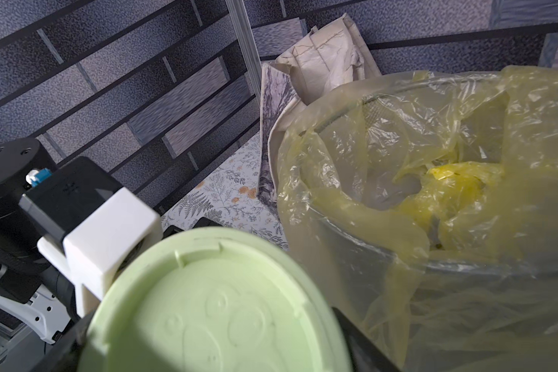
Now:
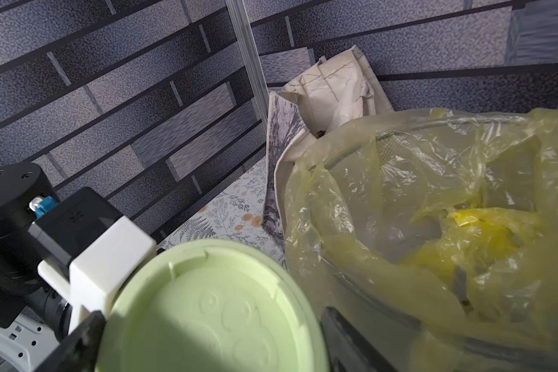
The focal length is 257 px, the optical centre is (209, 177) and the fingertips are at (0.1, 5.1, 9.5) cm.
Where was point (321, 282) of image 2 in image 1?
[309, 227]
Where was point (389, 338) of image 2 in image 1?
[366, 268]
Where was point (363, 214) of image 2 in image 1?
[349, 173]
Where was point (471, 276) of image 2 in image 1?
[443, 221]
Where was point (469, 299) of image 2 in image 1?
[441, 241]
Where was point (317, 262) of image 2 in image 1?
[305, 211]
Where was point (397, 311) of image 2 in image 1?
[372, 244]
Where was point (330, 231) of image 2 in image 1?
[318, 186]
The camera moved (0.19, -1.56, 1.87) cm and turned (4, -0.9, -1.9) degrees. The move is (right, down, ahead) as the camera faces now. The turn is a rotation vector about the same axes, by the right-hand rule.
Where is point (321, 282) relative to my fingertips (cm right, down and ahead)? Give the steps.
In image 1: (309, 227)
Lens distortion: small, but non-square pixels can throw off triangulation
Depth ≈ 19.3 cm
Right of the camera ≈ 8.5 cm
Down from the camera ≈ 7.3 cm
From the fingertips = (right, down, depth) - fingertips = (8.5, 7.3, 19.3) - (0.1, 5.1, 9.5) = (8.4, 2.2, 9.8) cm
Between the fingers? no
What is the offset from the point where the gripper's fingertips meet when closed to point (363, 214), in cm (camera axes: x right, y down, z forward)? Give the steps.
In image 1: (349, 173)
Lens distortion: small, but non-square pixels can throw off triangulation
Depth ≈ 28.5 cm
Right of the camera ≈ 17.1 cm
Down from the camera ≈ 3.9 cm
From the fingertips = (right, down, depth) - fingertips = (17.1, 3.9, 28.5) - (0.1, 5.1, 9.5) = (17.0, -1.2, 19.0) cm
Between the fingers? no
